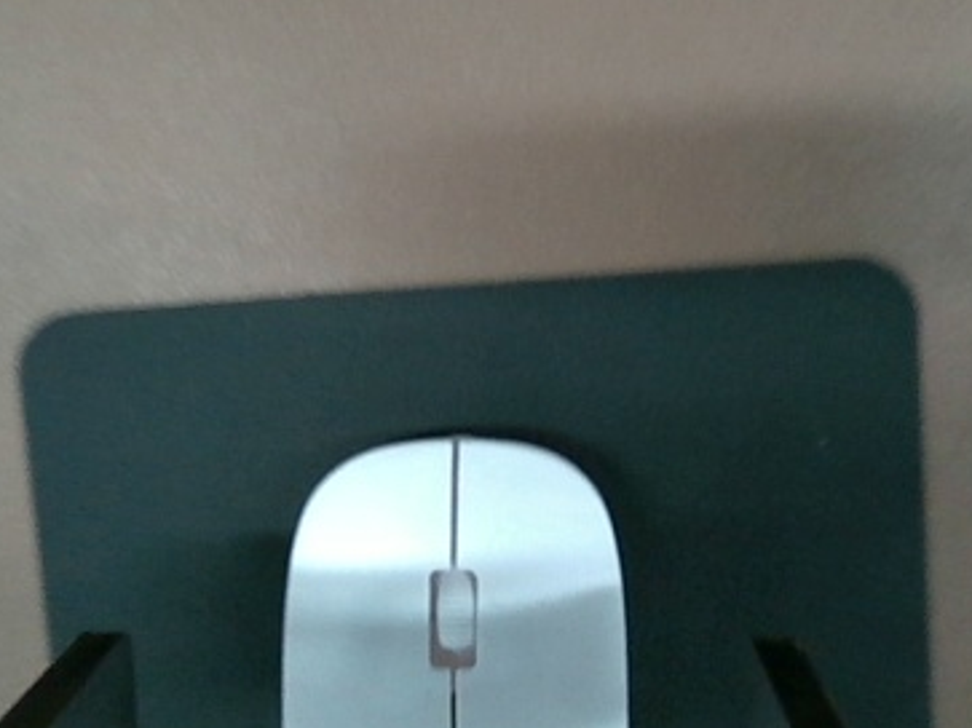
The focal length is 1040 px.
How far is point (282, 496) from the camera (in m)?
0.191
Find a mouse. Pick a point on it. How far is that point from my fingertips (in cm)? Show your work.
Where the fingertips would meet: pixel (438, 695), depth ≈ 16.4 cm
Mouse: pixel (456, 598), depth ≈ 17.4 cm
Forward = object depth − fingertip depth = 17.4 − 16.4 = 1.0 cm
Right of the fingertips ≈ 0.2 cm
Down from the fingertips ≈ -1.3 cm
Distance = √(forward² + right² + down²) = √(1.0² + 0.2² + (-1.3)²) = 1.7 cm
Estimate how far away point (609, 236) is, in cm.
18.7
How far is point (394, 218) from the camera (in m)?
0.188
